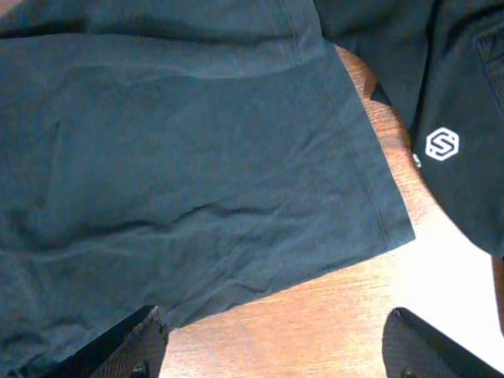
Is the white logo within a radius of 510 mm around the gripper fingertips? (yes/no)
Answer: yes
Sideways and up-down adjustment to point the claw at the black shirt at 500,71?
Answer: 150 mm right, 49 mm up
